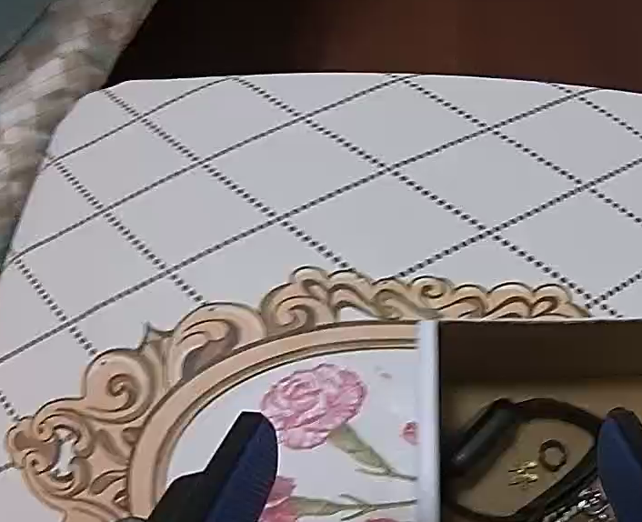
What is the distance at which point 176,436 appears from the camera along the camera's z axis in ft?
0.786

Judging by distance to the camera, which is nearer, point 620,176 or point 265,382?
point 265,382

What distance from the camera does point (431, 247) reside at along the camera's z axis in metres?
0.265

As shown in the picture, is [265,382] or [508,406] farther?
[265,382]

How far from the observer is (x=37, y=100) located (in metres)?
0.364

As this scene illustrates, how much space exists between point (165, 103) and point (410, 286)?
0.639ft

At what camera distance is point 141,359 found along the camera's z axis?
0.258 m

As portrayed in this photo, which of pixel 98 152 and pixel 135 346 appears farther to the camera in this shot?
pixel 98 152

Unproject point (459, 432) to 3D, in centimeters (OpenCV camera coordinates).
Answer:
(5.6, 7.2, 22.0)

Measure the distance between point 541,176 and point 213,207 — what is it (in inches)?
6.86

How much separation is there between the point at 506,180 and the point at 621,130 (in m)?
0.084

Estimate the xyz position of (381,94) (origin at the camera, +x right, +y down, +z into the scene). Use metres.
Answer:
(0.033, -0.097, 0.314)

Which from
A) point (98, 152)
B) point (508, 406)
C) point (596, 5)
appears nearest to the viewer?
point (508, 406)

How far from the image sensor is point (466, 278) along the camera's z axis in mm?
255

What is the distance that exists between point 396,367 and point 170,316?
0.367 ft

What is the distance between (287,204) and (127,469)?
0.501 ft

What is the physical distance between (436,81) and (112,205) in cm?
20.0

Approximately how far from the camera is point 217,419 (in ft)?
0.790

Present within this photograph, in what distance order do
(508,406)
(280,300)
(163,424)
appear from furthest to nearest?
(280,300) → (163,424) → (508,406)

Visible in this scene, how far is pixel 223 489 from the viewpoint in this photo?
3.49 inches

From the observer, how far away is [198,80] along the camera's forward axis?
13.43 inches

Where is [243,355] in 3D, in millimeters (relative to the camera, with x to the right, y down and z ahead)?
(-36, 43, 253)

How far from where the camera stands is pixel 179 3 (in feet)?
3.549
